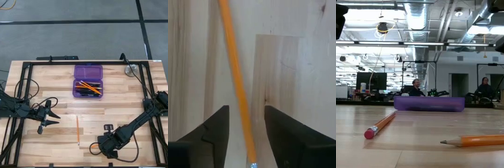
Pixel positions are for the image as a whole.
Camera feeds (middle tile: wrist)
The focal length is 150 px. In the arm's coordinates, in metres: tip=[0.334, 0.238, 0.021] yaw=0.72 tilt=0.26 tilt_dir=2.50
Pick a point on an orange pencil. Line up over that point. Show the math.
Orange pencil: pixel (237, 88)
Where the gripper would land: (247, 102)
Offset right in the picture ≈ -0.009 m
Offset up in the picture ≈ 0.012 m
Picture right, in the arm's axes = (cos(yaw), sin(yaw)) = (cos(0.72), sin(0.72)) = (0.752, 0.659)
Picture up, in the arm's axes = (-sin(yaw), cos(yaw)) = (-0.659, 0.752)
Move = offset right × picture right + offset up × picture up = -0.009 × (0.752, 0.659) + 0.012 × (-0.659, 0.752) = (-0.015, 0.003) m
Target = tip + move = (0.334, 0.238) + (-0.015, 0.003) = (0.319, 0.241) m
Length of the move = √((-0.015)² + 0.003²) = 0.015 m
Lined up to begin with (within 0.02 m)? 0.015 < 0.02, so yes
